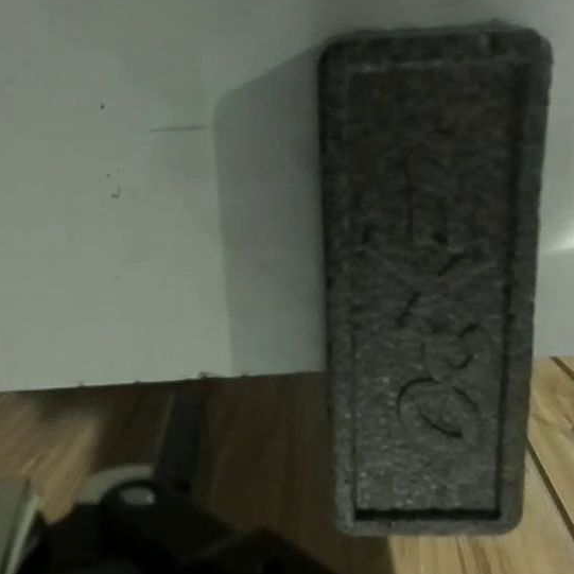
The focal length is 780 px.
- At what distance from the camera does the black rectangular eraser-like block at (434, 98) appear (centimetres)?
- Estimated at 16.5 centimetres.
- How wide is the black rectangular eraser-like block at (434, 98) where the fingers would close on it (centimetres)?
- Close to 4.6 centimetres.
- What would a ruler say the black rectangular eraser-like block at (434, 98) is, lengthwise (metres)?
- 0.119 metres end to end.
